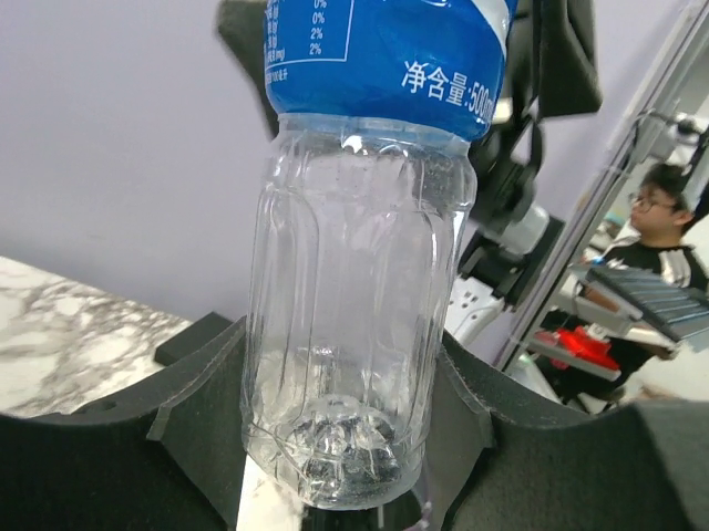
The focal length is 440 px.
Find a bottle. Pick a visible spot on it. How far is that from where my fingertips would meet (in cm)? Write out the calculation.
Where the fingertips would meet: pixel (338, 326), depth ≈ 14.9 cm
Bottle: pixel (382, 87), depth ≈ 8.9 cm
Forward = object depth - fingertip depth = 8.9 - 14.9 = -6.0 cm
Right of the fingertips ≈ 1.2 cm
Down from the fingertips ≈ -5.6 cm
Distance = √(forward² + right² + down²) = √((-6.0)² + 1.2² + (-5.6)²) = 8.3 cm
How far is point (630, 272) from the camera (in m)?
0.725
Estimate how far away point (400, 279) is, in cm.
10.1
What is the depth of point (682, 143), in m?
0.627
